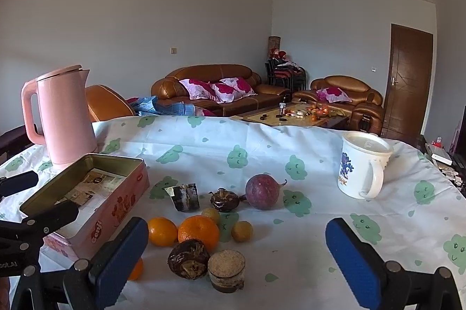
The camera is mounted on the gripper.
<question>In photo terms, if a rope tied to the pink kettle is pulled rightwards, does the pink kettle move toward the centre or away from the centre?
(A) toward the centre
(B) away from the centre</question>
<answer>A</answer>
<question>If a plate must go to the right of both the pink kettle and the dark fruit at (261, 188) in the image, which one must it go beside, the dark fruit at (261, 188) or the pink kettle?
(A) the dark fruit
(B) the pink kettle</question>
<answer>A</answer>
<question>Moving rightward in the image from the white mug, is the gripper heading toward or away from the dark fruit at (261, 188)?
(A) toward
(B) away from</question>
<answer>B</answer>
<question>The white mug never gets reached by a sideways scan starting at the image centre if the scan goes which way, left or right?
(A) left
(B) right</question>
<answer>A</answer>
